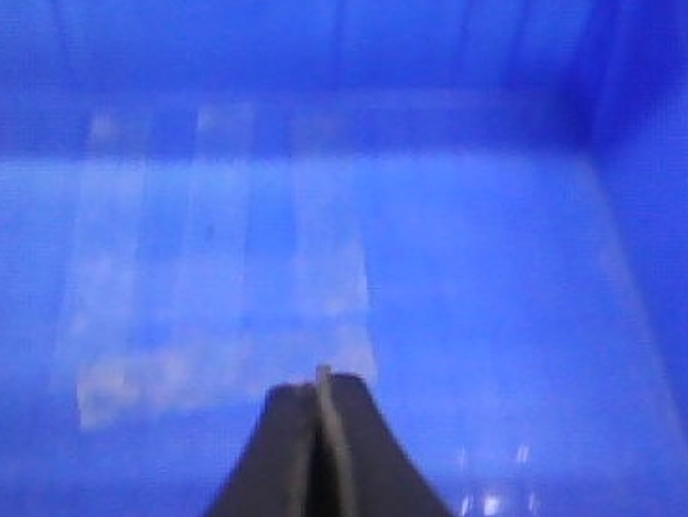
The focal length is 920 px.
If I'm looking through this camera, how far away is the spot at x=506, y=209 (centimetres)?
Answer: 44.7
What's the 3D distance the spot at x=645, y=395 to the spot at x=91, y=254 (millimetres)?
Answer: 248
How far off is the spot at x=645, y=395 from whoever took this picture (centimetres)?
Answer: 39.0
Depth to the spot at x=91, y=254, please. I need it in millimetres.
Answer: 419
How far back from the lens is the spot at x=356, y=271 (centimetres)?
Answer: 42.4
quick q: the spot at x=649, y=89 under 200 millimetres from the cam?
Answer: no
